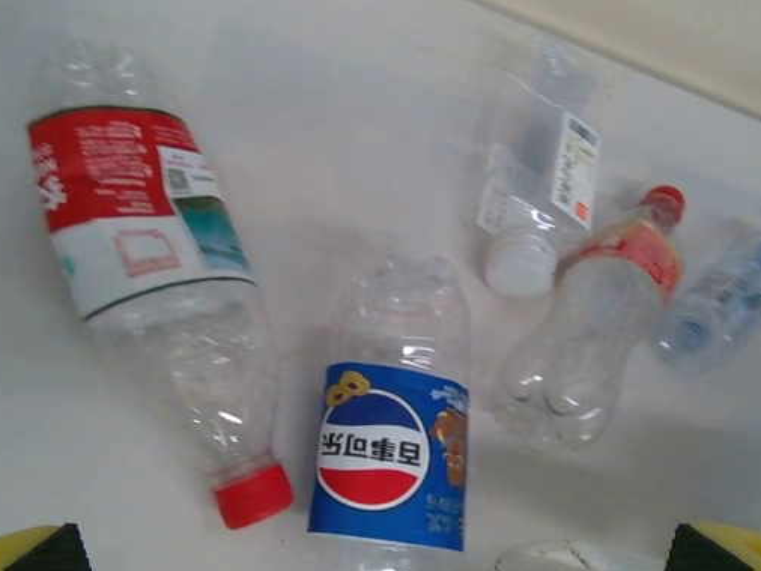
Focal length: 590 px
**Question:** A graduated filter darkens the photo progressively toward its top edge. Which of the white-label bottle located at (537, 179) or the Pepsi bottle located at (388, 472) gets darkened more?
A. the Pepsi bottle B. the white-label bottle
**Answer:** B

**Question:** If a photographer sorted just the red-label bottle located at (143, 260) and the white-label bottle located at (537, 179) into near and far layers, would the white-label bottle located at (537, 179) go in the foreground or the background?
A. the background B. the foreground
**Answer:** A

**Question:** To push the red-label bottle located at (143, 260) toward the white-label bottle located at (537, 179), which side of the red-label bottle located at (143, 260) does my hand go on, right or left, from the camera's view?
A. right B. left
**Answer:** B

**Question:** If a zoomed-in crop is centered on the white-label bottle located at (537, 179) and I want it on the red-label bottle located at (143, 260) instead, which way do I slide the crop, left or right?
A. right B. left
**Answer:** B

